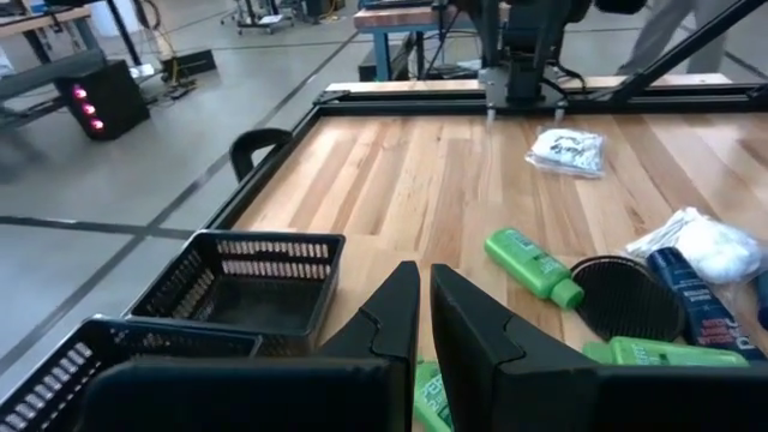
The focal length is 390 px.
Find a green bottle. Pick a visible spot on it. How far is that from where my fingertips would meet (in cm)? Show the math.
Where the fingertips would meet: pixel (422, 287), depth ≈ 11.0 cm
Green bottle: pixel (540, 271), depth ≈ 33.9 cm
Forward = object depth − fingertip depth = 33.9 − 11.0 = 22.9 cm
Right of the fingertips ≈ 12.4 cm
Down from the fingertips ≈ 2.7 cm
Total distance = √(forward² + right² + down²) = √(22.9² + 12.4² + 2.7²) = 26.2 cm
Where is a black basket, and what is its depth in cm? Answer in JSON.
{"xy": [249, 282], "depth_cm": 39.7}
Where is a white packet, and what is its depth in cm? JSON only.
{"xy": [567, 150], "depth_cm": 51.5}
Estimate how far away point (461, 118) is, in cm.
66.9
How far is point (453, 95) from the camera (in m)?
0.721
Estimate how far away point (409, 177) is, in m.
0.536
